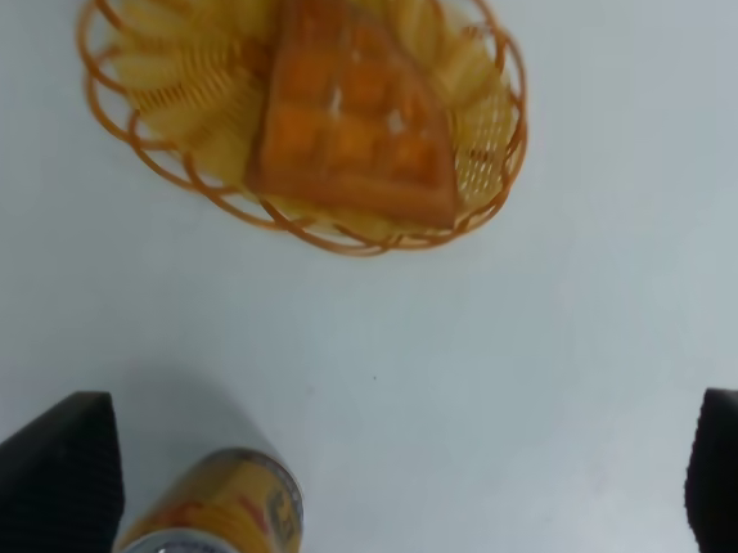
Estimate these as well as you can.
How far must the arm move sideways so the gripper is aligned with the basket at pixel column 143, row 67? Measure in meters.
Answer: left: 0.102 m
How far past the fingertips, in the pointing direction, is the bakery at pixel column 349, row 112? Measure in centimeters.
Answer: 21.9 cm
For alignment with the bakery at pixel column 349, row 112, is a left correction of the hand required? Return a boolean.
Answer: true
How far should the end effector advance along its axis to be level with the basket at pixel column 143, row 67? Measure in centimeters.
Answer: 25.2 cm
